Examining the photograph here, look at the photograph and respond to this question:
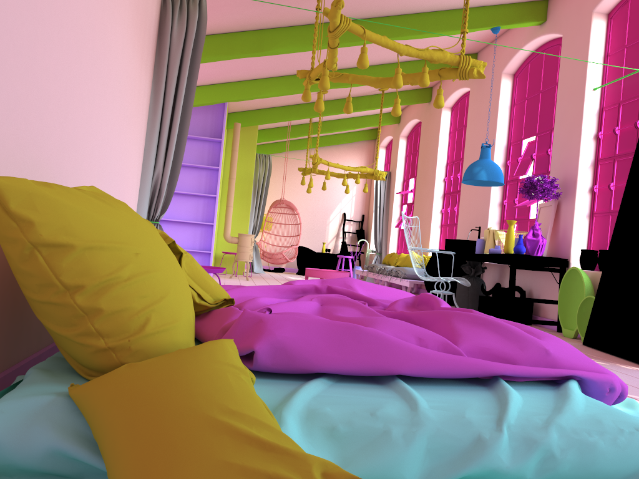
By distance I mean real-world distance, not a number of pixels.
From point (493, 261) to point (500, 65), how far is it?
3.45 metres

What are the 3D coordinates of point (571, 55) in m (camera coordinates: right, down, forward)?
(2.95, -2.22, 6.46)

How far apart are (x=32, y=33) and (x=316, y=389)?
1.57 metres

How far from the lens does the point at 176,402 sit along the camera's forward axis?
1.22 meters

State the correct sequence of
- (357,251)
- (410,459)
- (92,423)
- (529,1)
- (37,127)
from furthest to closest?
(357,251) > (529,1) > (37,127) > (410,459) > (92,423)

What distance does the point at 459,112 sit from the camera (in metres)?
10.2

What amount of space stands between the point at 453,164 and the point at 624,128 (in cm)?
453

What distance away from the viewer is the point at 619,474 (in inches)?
63.5

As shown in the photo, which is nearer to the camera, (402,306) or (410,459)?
(410,459)

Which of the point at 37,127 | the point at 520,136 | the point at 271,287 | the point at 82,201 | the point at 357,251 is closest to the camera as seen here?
the point at 82,201

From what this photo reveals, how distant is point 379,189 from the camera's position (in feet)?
43.6

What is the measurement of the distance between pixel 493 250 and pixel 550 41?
2.96m

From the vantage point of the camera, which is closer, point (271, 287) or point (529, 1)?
point (271, 287)

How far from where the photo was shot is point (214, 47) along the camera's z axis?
6.40 meters

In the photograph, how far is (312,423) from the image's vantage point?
151 cm

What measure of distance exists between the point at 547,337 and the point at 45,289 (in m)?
1.80

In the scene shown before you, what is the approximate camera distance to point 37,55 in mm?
2009

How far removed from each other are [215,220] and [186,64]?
473 centimetres

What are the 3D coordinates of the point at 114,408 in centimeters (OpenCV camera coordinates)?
(-47, 37, 126)

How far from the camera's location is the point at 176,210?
30.6ft

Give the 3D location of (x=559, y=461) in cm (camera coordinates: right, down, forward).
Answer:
(68, 61, 158)

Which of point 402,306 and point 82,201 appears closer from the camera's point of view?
point 82,201

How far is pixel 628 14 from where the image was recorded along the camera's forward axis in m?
5.88
